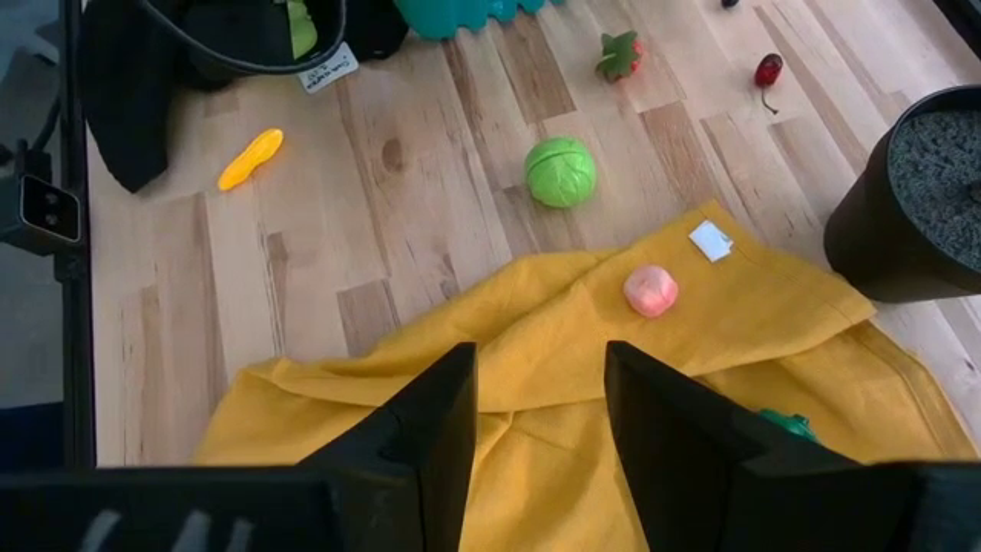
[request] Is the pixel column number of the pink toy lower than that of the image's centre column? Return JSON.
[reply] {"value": "no"}
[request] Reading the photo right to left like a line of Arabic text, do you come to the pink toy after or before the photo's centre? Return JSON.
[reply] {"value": "before"}
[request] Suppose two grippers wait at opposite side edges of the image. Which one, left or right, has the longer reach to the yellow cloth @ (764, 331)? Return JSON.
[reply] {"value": "left"}
